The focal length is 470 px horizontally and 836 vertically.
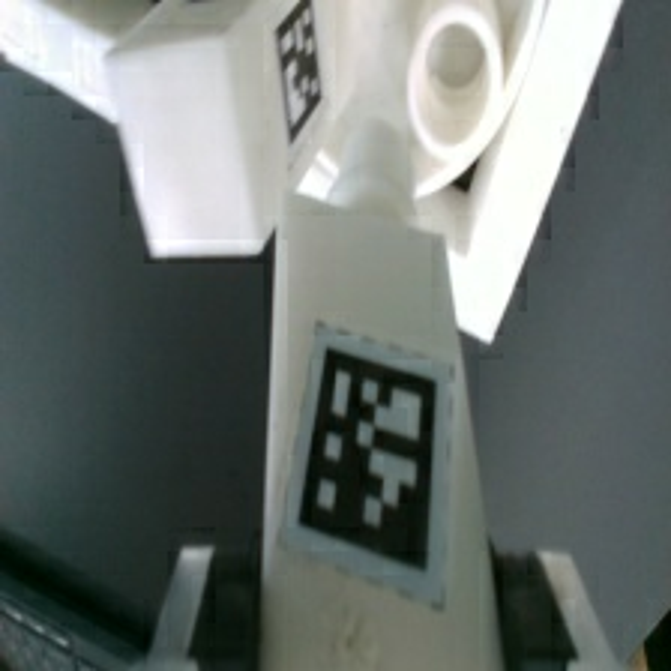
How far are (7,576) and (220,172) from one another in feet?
1.43

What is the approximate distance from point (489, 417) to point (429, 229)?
0.09 metres

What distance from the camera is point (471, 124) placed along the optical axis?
0.593 ft

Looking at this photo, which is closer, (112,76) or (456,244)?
(112,76)

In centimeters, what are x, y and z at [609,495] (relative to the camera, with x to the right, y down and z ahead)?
(14.9, 5.2, 26.4)

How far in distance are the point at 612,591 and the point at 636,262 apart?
0.450 ft

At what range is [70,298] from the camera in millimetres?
295

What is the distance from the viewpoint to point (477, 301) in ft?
0.66

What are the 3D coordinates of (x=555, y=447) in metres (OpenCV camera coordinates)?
(0.117, 0.036, 0.259)

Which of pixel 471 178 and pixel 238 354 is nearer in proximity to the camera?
pixel 471 178

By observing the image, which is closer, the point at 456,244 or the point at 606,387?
the point at 456,244

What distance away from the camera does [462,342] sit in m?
0.25

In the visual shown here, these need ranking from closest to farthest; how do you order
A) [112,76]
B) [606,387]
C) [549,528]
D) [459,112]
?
1. [112,76]
2. [459,112]
3. [606,387]
4. [549,528]

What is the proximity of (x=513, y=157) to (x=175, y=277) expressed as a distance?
0.610ft

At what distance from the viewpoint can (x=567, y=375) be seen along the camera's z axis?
0.24 metres

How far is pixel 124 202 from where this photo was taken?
0.850 feet

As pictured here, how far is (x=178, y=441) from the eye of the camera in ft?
1.06

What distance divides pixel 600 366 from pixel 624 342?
0.041ft

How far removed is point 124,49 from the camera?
0.12m

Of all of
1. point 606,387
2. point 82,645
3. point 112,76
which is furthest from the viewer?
point 82,645

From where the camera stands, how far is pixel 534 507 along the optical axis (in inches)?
10.96

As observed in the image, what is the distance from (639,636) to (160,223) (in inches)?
12.52

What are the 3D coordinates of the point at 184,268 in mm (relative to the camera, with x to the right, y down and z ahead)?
(-88, -20, 268)
